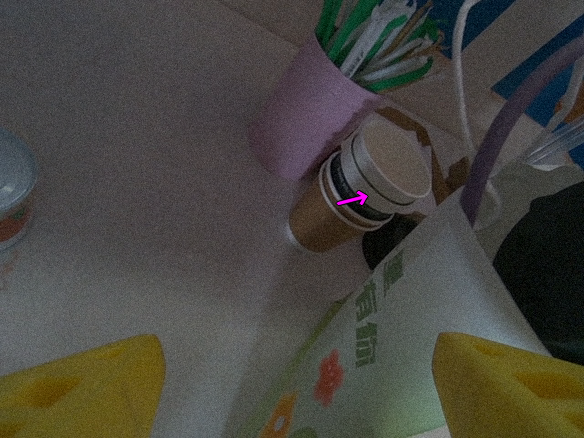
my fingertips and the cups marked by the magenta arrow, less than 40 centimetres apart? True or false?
true

